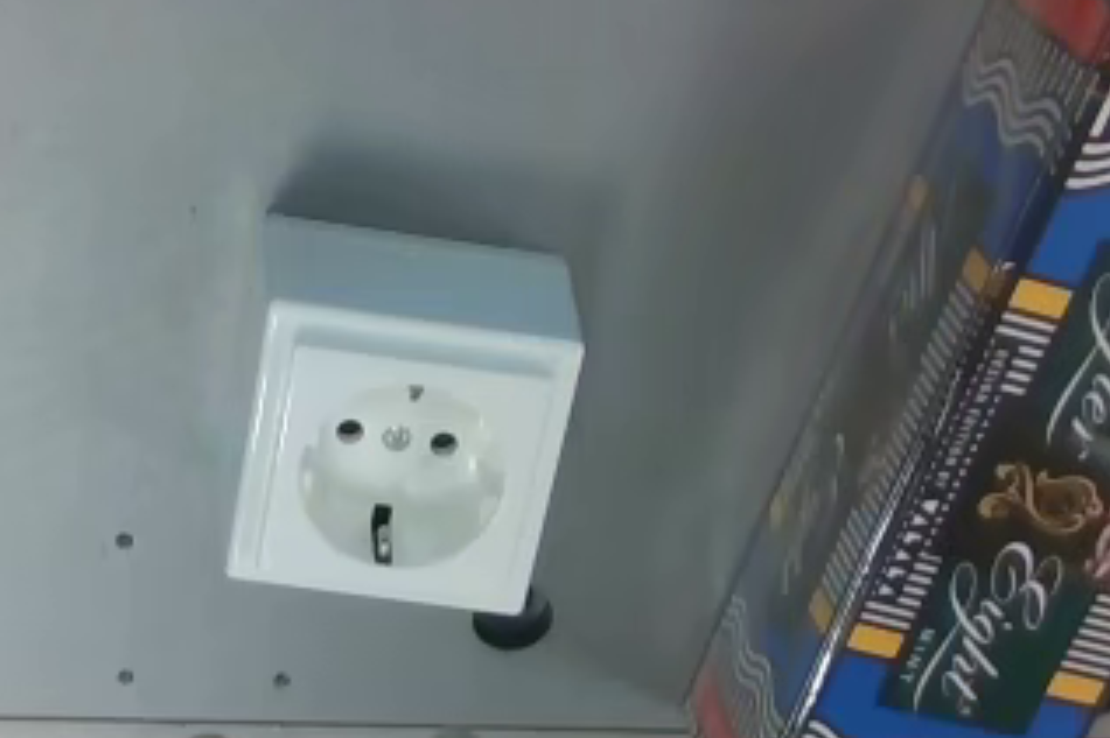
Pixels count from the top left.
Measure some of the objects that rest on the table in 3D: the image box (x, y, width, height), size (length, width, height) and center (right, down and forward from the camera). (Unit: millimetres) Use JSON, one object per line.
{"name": "white power socket", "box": [228, 217, 357, 395], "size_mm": [63, 60, 49], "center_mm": [-32, 7, 427]}

